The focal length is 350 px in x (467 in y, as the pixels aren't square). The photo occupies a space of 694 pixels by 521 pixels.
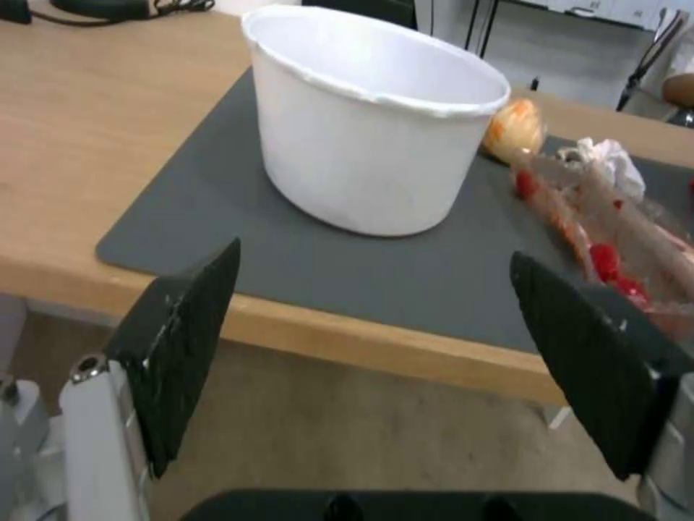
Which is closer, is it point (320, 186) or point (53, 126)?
point (320, 186)

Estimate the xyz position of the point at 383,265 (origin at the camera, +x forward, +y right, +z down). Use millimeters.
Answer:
(255, 27, 2)

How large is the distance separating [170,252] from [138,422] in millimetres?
169

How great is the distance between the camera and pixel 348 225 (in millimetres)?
267

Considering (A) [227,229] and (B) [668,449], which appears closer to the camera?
(B) [668,449]

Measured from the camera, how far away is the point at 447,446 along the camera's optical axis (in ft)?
3.44

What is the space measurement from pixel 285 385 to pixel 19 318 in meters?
0.79

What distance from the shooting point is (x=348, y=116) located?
217mm

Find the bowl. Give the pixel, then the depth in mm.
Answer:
[372, 119], 216 mm

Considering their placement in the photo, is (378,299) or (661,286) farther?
(661,286)

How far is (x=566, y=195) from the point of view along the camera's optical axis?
0.40 metres

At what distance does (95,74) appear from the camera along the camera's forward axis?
39.7 centimetres

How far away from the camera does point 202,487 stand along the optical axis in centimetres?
88.6

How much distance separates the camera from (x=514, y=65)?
112.97 inches

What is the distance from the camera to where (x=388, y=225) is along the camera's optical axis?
268 mm

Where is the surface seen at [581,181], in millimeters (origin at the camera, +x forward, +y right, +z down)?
(385, 259, -67)

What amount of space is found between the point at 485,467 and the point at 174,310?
44.46 inches

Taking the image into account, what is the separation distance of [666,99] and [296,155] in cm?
218.9
